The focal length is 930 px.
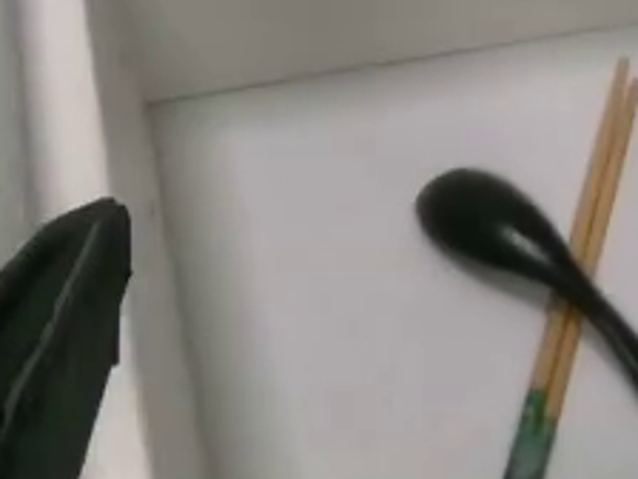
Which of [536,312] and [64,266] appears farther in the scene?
[536,312]

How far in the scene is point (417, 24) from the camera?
0.397m

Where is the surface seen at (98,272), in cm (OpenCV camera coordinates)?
(-2.6, 0.4, 11.4)

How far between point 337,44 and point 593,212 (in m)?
0.131

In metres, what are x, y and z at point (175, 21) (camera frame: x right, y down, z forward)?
(-0.055, -0.085, 0.370)

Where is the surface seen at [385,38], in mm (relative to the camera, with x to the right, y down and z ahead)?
(29, -87, 401)

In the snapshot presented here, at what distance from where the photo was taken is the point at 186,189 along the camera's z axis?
39.1 cm

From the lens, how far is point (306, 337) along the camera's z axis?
1.185ft

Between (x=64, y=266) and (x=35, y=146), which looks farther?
(x=35, y=146)

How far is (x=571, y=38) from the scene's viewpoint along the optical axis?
42.8 cm

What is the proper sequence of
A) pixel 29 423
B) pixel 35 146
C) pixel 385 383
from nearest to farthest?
1. pixel 29 423
2. pixel 35 146
3. pixel 385 383

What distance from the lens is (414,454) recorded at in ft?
1.115

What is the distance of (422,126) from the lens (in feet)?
1.330

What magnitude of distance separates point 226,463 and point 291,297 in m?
0.069

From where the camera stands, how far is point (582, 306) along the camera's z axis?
1.172ft

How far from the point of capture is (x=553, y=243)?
0.363 metres

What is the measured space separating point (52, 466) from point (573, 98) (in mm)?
360

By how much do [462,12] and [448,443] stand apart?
0.182 metres

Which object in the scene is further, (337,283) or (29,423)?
(337,283)

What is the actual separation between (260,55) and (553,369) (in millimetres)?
176

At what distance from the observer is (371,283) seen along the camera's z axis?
1.219 feet

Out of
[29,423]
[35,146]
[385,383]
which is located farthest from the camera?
[385,383]

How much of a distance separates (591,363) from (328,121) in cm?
15.1
